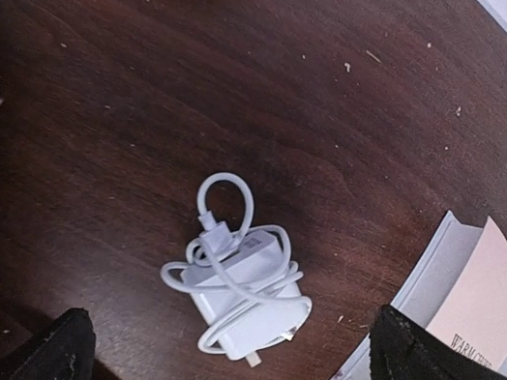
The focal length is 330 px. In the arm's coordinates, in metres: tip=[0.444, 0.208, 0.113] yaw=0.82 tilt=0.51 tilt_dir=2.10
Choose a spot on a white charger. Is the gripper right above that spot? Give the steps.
White charger: at (241, 276)
Where the gripper would land: (211, 281)
Offset right in the picture ~ 0.014 m
Offset up in the picture ~ 0.002 m
Picture right, in the arm's axes = (cos(yaw), sin(yaw)) = (cos(0.82), sin(0.82)) = (0.682, 0.731)
Picture up, in the arm's axes = (-sin(yaw), cos(yaw)) = (-0.731, 0.682)
Move = offset right * picture right + offset up * picture up = 0.014 * (0.682, 0.731) + 0.002 * (-0.731, 0.682) = (0.008, 0.012) m
Target = tip + move = (0.444, 0.208) + (0.008, 0.012) = (0.452, 0.220) m
Distance to move = sqrt(0.008**2 + 0.012**2) = 0.014 m
Lined up (within 0.02 m)? 0.014 < 0.02, so yes
